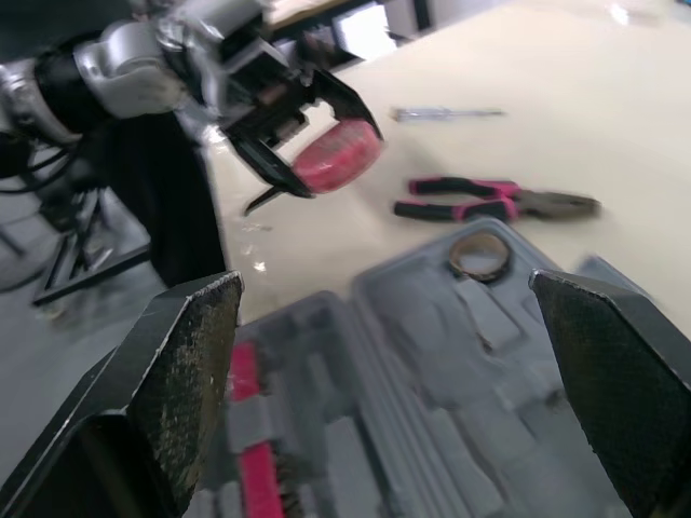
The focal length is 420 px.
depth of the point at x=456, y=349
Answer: 24.4 centimetres
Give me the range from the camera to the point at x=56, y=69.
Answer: 32.1 centimetres
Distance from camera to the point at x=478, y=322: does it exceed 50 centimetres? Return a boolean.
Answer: false
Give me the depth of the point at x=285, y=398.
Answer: 24.7 centimetres
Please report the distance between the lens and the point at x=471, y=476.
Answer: 18.5 centimetres
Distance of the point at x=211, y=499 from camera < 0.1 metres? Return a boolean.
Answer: false
